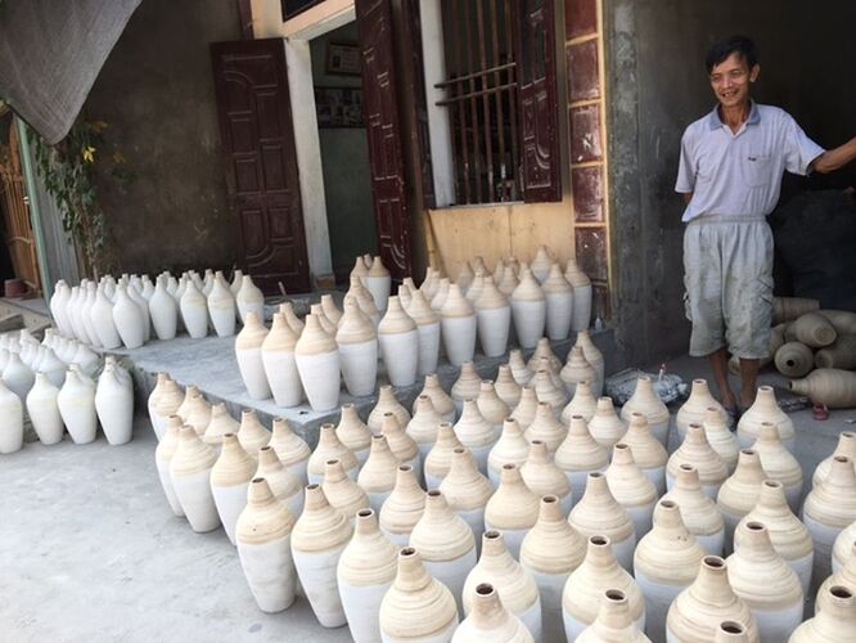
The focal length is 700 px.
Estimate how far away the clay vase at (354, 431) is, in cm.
241.8
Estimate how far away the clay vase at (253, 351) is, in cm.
293.8
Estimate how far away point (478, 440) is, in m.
2.342
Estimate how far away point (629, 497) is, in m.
1.849
